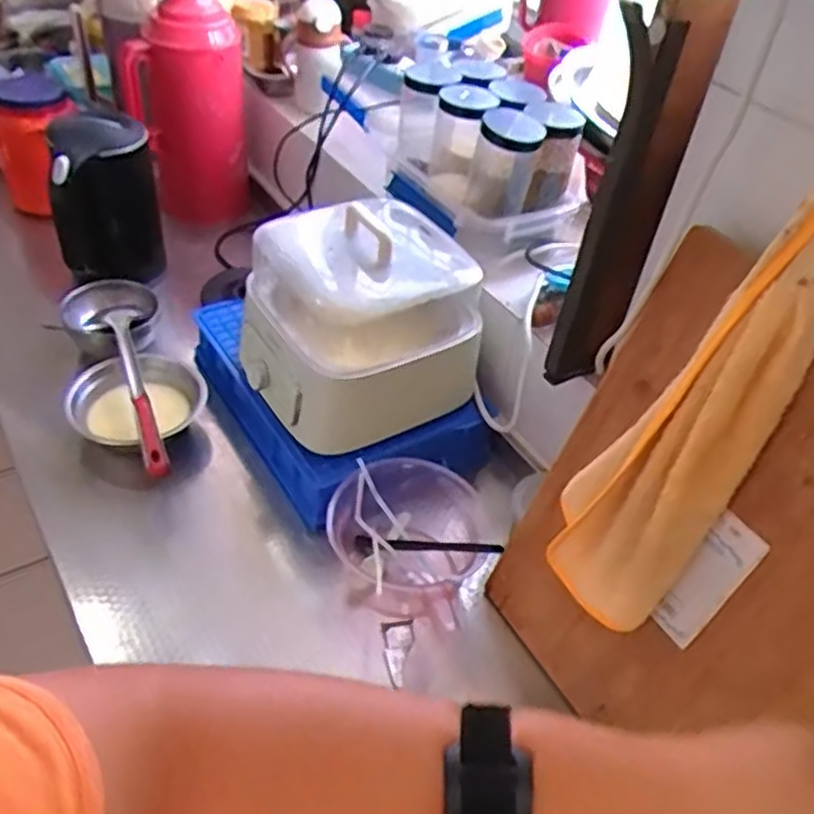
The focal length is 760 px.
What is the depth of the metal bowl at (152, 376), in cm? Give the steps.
Edge pixels: (76, 377), (189, 427)
Physical span: about 15.7 cm
Span in the image = sqrt((189 - 76)^2 + (427 - 377)^2) = 124 px
Distance = focal length * physical span / span in the image = 760 * 15.7 / 124 = 96.2 cm
